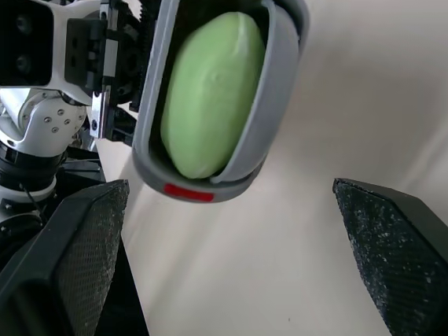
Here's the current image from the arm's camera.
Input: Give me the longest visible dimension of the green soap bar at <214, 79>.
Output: 1.8 inches.
